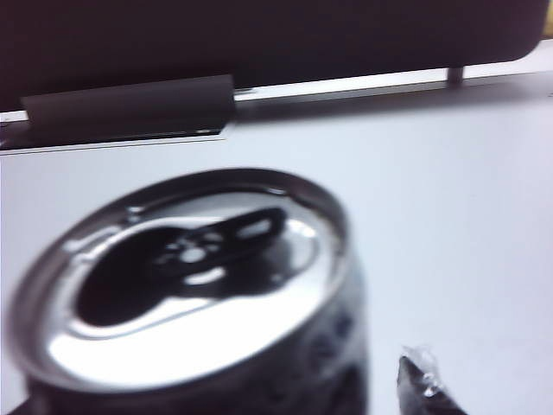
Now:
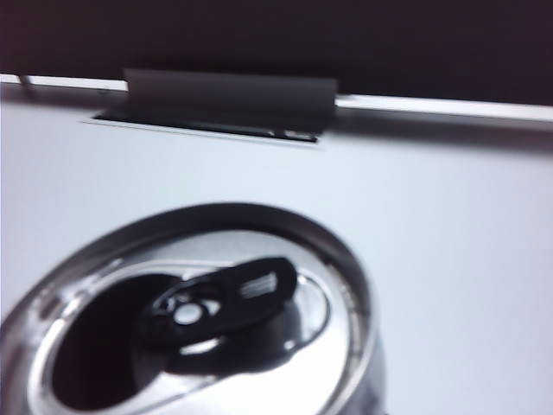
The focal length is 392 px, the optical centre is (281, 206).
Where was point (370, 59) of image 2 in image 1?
[257, 51]
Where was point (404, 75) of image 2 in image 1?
[290, 62]
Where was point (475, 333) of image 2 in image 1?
[356, 255]
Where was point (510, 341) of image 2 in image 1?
[383, 255]
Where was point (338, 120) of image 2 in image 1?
[240, 112]
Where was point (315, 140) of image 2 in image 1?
[219, 132]
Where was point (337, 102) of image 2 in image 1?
[235, 97]
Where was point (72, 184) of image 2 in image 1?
out of view
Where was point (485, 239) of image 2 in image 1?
[365, 184]
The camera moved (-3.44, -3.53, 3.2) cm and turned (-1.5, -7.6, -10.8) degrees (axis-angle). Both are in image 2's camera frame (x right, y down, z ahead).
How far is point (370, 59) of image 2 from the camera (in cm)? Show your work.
Match in image 1: (257, 51)
Lens distortion: small
Without the rotation = (257, 51) rotated by (1.5, 7.6, 10.8) degrees = (340, 41)
Shift in x = 340 - 370 = -30 px
Pixels from centre = 340 - 281 = 59 px
Depth = (focal length * move right - pixels from centre * move ahead) / shift = (392 * (-3.44) - 59 * 3.2) / (-30) = (-1348.48 - 188.8) / (-30) = -1537.28 / (-30) = 51.2 cm
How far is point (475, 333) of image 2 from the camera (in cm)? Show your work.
Match in image 1: (356, 255)
Lens distortion: small
Without the rotation = (356, 255) rotated by (1.5, 7.6, 10.8) degrees = (401, 265)
Shift in x = 401 - 475 = -74 px
Pixels from centre = 401 - 281 = 120 px
Depth = (focal length * move right - pixels from centre * move ahead) / shift = (392 * (-3.44) - 120 * 3.2) / (-74) = (-1348.48 - 384) / (-74) = -1732.48 / (-74) = 23.4 cm
